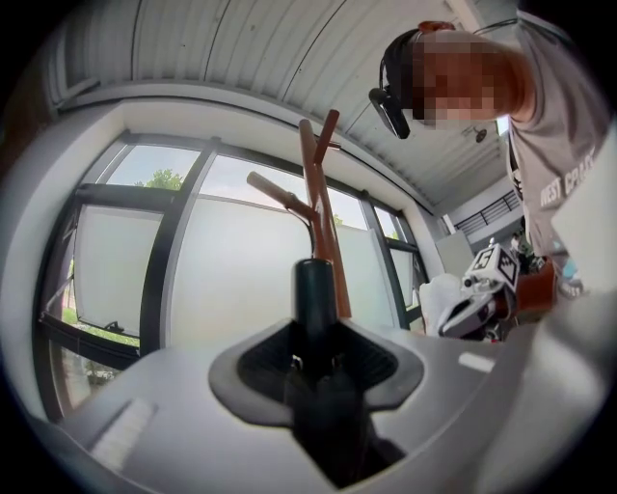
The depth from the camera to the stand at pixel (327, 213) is 17 cm.
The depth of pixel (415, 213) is 189 cm.
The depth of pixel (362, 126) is 124 cm.
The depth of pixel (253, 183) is 16 cm.
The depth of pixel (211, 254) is 72 cm.
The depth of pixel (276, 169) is 126 cm.
